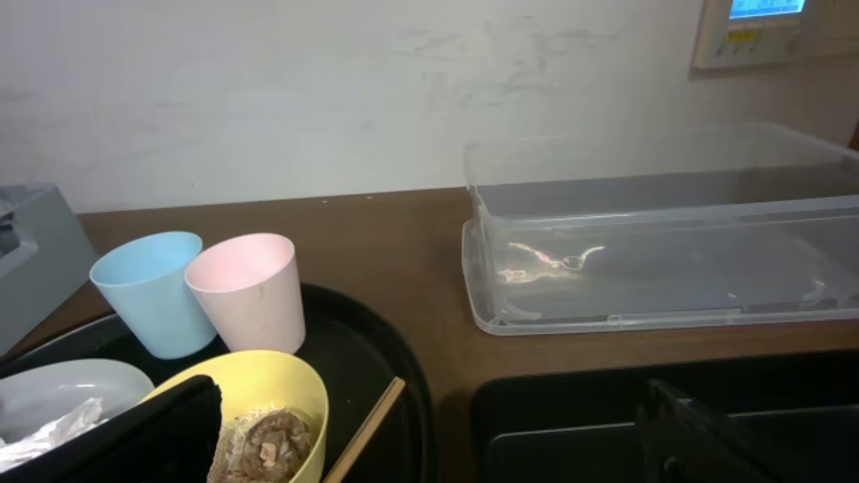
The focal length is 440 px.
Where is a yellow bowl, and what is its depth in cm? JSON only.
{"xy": [263, 377], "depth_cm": 28.4}
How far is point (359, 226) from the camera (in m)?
0.542
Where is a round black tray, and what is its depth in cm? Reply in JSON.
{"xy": [353, 349], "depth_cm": 33.8}
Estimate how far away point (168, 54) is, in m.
0.547
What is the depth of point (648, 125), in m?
0.591
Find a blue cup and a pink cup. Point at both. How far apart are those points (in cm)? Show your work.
Blue cup: pixel (159, 295), depth ≈ 31.5 cm
Pink cup: pixel (251, 255), depth ≈ 34.3 cm
Gap across the image ≈ 6.3 cm
Depth gap = 34.3 - 31.5 = 2.8 cm
Total distance = √(gap across the image² + depth gap²) = √(6.3² + 2.8²) = 6.9 cm
